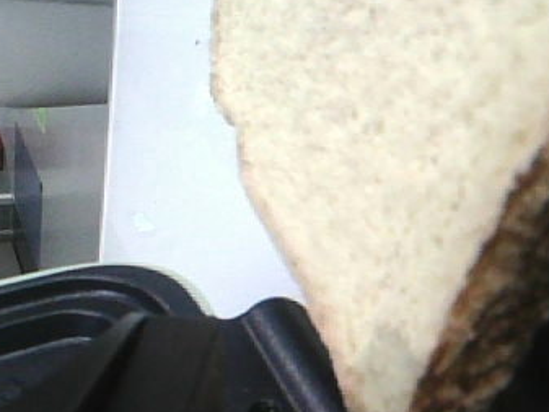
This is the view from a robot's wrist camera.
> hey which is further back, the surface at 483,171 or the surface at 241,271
surface at 241,271
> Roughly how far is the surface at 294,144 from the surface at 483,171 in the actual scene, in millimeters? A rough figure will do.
51
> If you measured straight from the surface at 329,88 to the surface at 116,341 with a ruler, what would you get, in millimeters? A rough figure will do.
51
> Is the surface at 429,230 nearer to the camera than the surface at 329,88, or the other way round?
surface at 429,230
